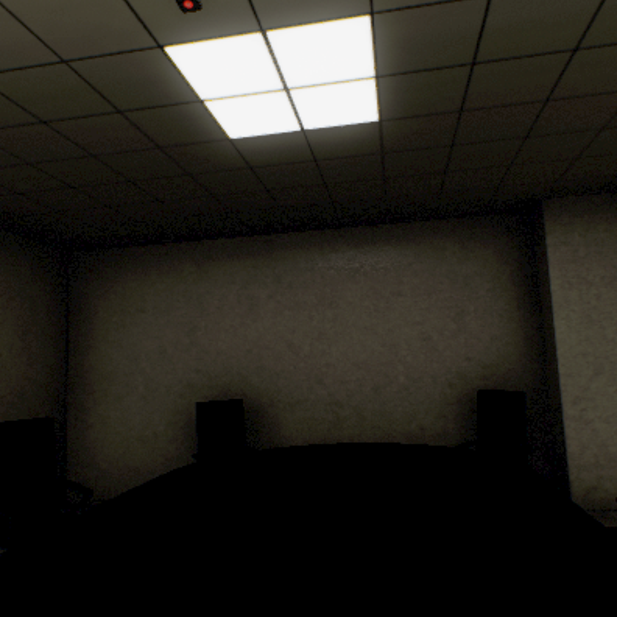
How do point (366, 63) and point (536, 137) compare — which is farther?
point (536, 137)

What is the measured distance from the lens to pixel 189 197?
4.42 m

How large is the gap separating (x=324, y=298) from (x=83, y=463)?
3437 millimetres

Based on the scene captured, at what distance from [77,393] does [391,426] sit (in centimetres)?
372

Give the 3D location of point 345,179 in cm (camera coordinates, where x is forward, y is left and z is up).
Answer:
(417, -31, 107)

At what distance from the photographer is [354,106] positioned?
3.00 metres

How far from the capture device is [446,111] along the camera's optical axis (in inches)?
122

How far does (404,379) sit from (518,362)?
3.86 feet

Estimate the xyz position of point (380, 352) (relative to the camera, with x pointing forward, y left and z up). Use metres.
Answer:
(5.40, -0.79, -0.48)

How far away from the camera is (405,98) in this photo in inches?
115

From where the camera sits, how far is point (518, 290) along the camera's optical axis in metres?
5.22

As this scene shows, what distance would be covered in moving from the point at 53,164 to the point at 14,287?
7.27 ft

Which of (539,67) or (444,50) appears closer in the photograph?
(444,50)

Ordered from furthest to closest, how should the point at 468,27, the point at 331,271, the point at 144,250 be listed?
the point at 144,250 > the point at 331,271 > the point at 468,27

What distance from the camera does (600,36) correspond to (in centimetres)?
243

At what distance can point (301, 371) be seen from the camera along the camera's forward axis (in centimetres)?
553

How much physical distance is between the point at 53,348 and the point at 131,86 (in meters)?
4.05

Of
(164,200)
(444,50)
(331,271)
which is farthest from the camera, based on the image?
(331,271)

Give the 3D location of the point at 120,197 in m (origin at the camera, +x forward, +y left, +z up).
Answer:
(4.35, 1.63, 0.97)

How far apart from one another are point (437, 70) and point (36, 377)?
5.07m

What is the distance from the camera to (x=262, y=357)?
562 cm

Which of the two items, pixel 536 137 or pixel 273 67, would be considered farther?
pixel 536 137

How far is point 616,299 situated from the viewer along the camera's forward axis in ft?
15.3
